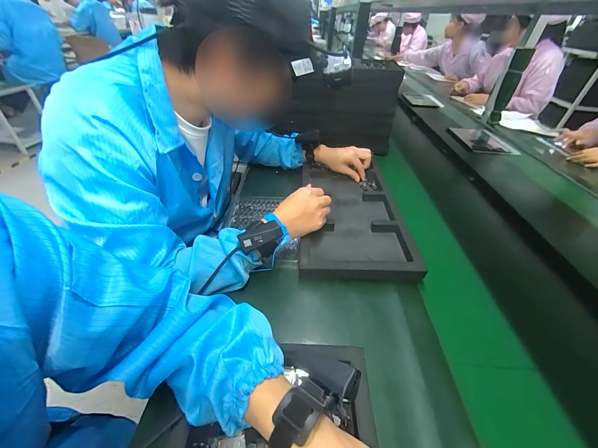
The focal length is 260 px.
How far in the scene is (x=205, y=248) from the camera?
426 mm

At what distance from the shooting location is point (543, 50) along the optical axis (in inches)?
56.29

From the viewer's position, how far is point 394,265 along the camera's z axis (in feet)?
1.495

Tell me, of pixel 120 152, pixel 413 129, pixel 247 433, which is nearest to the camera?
pixel 247 433

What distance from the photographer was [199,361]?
0.271 metres

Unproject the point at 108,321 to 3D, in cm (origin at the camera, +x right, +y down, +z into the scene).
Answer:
(-18.1, 9.3, 24.4)

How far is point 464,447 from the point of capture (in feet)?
0.925

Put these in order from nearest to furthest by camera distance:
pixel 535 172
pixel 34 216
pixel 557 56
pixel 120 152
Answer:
pixel 34 216
pixel 120 152
pixel 535 172
pixel 557 56

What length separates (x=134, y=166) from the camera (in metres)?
0.362

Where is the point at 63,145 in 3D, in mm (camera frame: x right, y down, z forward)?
(-299, -100, 327)

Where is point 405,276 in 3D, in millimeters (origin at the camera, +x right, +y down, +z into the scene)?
(184, 91, 446)

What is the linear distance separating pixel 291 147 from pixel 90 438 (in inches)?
27.76

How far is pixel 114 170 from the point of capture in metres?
0.350

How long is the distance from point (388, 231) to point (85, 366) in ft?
1.675

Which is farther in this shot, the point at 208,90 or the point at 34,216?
the point at 208,90

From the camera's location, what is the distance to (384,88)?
77.0 centimetres

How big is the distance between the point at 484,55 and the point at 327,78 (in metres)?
2.480

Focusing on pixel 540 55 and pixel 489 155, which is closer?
pixel 489 155

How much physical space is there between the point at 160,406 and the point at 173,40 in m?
0.496

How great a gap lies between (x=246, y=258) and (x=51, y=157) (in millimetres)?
293

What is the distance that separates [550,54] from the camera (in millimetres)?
1417

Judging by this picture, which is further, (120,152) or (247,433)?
(120,152)

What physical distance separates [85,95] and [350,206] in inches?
20.40
